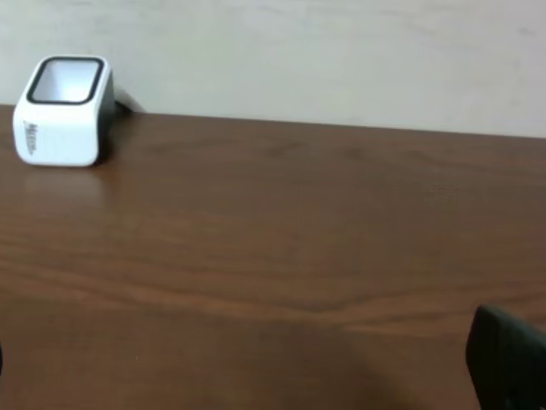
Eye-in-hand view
The range from the camera to the pale wall located at (x=344, y=15) is 52.0 cm.
The camera is separated from pixel (x=523, y=402) by 8.6 cm.
Judging by eye, pixel (x=343, y=363) is 30.3 cm from the camera.
The image puts pixel (x=32, y=19) at a depth of 52.7 cm.
From the viewpoint, pixel (x=476, y=201) is farther than pixel (x=89, y=384) by approximately 21.1 cm.
The depth of pixel (x=141, y=56) is 55.0 cm.
